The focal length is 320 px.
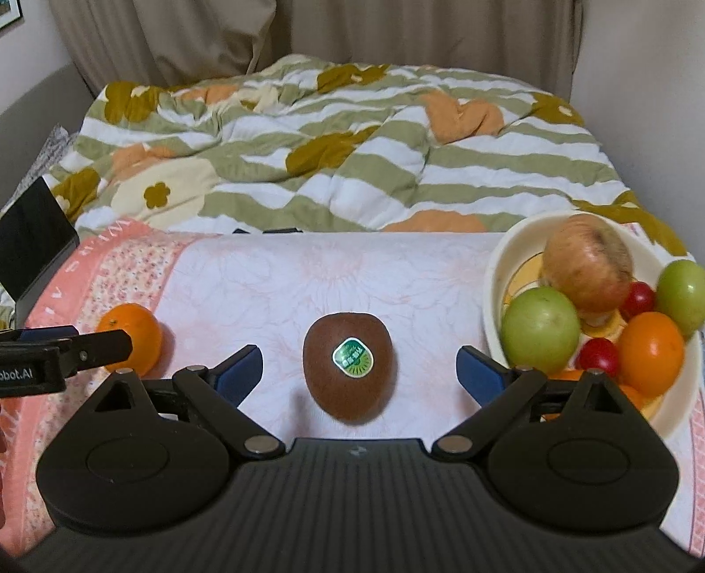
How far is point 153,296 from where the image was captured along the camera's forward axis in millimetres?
250

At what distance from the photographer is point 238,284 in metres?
0.25

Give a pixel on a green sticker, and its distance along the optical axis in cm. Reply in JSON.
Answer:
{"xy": [347, 373], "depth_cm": 16.5}

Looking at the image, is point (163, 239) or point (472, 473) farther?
point (163, 239)

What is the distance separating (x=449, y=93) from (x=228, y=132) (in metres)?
0.62

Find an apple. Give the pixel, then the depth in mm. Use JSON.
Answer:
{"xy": [539, 328], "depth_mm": 159}

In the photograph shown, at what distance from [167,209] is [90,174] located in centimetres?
39.4

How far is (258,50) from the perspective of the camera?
97.0cm

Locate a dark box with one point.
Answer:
[35, 246]

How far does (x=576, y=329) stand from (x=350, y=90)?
918mm

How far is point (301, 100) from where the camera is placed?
864mm

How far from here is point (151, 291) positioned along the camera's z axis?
254 mm

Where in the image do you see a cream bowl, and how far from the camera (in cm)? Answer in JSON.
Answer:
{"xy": [495, 282], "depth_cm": 19.9}

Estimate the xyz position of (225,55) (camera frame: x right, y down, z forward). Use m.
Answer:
(-0.512, -0.845, 1.002)

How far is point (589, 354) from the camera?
6.47 inches

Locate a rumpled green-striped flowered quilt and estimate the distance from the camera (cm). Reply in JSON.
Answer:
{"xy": [352, 154], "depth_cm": 57.0}

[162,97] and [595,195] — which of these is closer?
[595,195]

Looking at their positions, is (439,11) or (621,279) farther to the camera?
(439,11)

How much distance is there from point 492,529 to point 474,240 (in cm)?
25.8

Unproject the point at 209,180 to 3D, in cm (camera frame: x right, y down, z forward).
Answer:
(-31.3, -19.3, 62.9)

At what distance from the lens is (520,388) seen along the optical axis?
7.7cm

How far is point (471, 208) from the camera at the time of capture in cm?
51.2

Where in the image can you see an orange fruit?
(651,352)
